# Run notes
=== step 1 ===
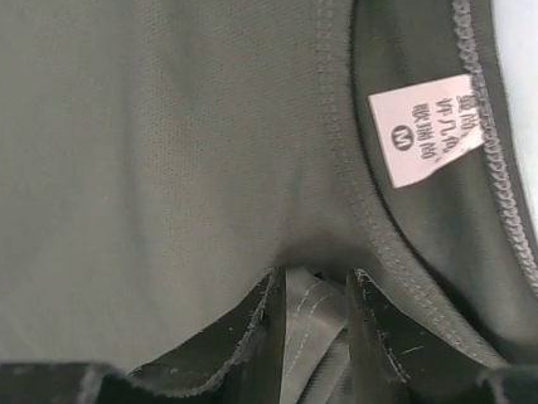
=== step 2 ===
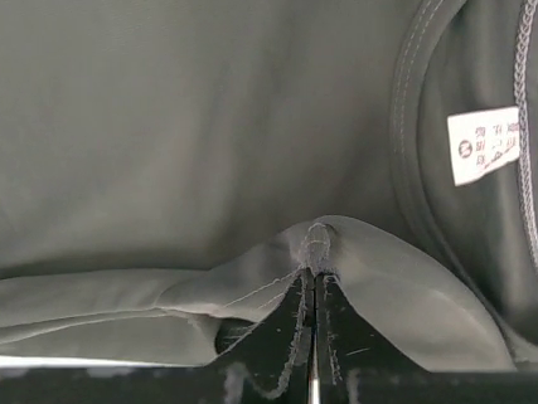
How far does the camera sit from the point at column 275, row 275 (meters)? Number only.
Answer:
0.235
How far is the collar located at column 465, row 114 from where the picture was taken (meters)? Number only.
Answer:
0.177
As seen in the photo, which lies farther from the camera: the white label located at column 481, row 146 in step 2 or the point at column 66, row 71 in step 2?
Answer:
point at column 66, row 71 in step 2
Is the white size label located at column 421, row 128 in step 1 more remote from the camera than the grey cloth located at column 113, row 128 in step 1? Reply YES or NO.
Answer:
NO
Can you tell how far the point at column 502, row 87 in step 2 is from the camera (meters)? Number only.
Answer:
0.178
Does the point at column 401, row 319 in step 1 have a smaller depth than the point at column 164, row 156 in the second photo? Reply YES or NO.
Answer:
YES
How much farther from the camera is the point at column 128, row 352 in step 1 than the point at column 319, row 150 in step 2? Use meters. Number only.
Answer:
0.054
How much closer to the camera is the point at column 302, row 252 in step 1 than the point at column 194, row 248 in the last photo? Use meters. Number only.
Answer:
0.086
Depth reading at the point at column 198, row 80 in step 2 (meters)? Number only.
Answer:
0.230
